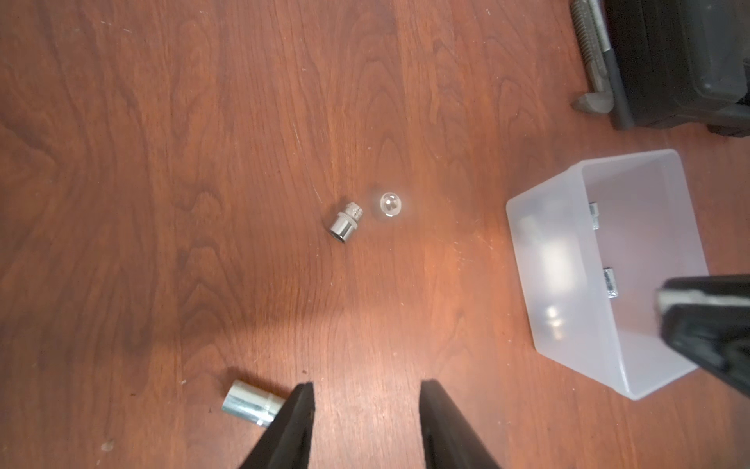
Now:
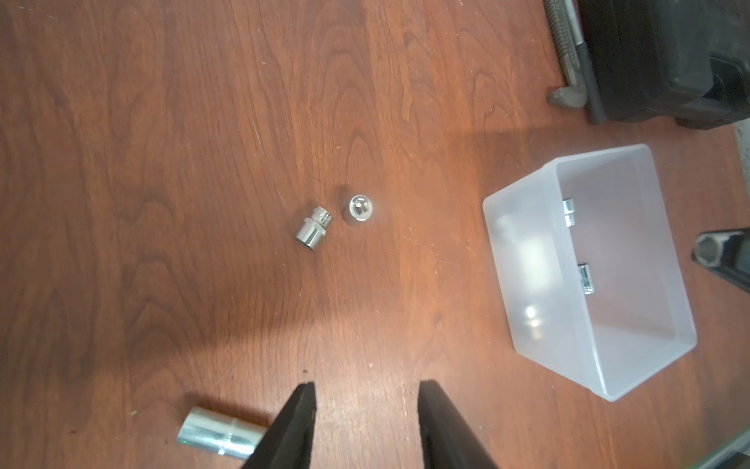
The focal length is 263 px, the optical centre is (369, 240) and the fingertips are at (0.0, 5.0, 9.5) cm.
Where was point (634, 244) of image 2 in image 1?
[661, 249]
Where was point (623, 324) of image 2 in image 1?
[648, 330]
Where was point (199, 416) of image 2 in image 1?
[240, 389]
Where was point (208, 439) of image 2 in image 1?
[248, 410]
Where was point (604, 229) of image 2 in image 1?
[629, 234]
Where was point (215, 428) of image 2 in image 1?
[254, 401]
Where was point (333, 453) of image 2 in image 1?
[358, 435]
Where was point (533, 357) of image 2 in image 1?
[554, 356]
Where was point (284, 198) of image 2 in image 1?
[319, 194]
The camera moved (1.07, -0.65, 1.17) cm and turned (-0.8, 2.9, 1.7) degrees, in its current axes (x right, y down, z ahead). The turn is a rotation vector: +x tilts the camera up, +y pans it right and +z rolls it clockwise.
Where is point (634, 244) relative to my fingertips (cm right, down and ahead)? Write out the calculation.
In image 1: (661, 249)
Lens distortion: small
Corrected for the turn = (661, 249) rotated by (0.8, -2.9, -1.7) degrees = (633, 237)
Disparity in y = 237 - 244 = -7 px, too small to triangulate
Depth ≈ 21.5 cm
Right of the camera = (x - centre x) * depth / focal length = (634 - 369) * 21.5 / 263 = 21.7 cm
Down from the camera = (y - centre y) * depth / focal length = (244 - 240) * 21.5 / 263 = 0.3 cm
Offset = (right, down, depth) - fingertips = (21.7, 0.3, 21.5) - (0.0, 5.0, 9.5) = (21.7, -4.7, 12.0) cm
If I closed now, would that point be between the fingertips? no
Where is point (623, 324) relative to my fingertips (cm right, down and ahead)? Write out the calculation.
In image 1: (648, 330)
Lens distortion: small, but non-square pixels can throw off triangulation
Depth ≈ 22.6 cm
Right of the camera ≈ 21.9 cm
Down from the camera ≈ 6.8 cm
Offset = (right, down, depth) - fingertips = (21.9, 6.8, 22.6) - (0.0, 5.0, 9.5) = (21.9, 1.8, 13.1) cm
If I closed now, would that point be between the fingertips? no
